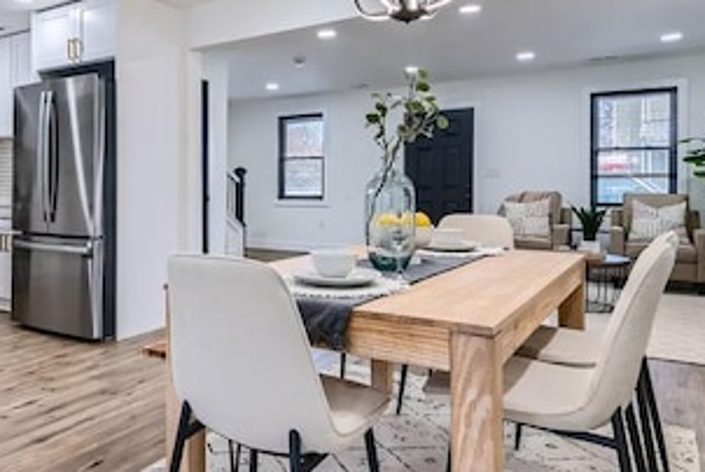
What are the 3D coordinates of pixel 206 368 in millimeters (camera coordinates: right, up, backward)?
(-365, -322, -1530)

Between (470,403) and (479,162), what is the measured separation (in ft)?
24.8

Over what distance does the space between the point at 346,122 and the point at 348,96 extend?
39 cm

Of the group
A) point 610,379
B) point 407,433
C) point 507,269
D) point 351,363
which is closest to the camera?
point 610,379

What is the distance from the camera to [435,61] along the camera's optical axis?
295 inches

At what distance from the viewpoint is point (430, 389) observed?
213 centimetres

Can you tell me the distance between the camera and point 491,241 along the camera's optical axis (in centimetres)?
341

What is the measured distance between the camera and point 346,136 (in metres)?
9.61

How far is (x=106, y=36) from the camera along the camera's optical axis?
3993mm

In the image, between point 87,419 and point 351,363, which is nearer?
point 87,419

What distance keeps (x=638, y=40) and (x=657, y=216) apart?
180 cm

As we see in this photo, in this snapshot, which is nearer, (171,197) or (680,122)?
(171,197)

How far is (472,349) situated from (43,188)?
3.64 metres

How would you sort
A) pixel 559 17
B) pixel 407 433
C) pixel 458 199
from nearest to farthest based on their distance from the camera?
pixel 407 433 → pixel 559 17 → pixel 458 199

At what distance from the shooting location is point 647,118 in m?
8.01

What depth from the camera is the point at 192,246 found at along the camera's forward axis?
482 centimetres

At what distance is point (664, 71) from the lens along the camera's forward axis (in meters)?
7.81

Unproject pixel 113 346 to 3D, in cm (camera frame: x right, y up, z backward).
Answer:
(-161, -75, -403)

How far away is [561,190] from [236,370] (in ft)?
24.6

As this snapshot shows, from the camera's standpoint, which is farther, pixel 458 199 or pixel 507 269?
pixel 458 199

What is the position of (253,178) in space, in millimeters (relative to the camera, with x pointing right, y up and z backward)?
(-1722, 976, -10470)

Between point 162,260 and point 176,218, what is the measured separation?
1.11 ft

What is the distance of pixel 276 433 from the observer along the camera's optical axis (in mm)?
1508
